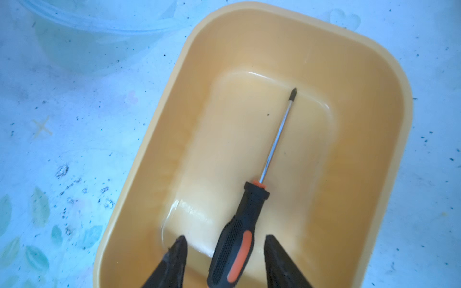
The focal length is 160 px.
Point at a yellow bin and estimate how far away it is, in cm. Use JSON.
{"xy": [258, 50], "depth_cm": 15.5}
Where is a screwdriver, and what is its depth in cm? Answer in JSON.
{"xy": [236, 241], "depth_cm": 14.1}
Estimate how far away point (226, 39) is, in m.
0.144
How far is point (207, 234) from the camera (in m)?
0.169
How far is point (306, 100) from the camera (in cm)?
17.2
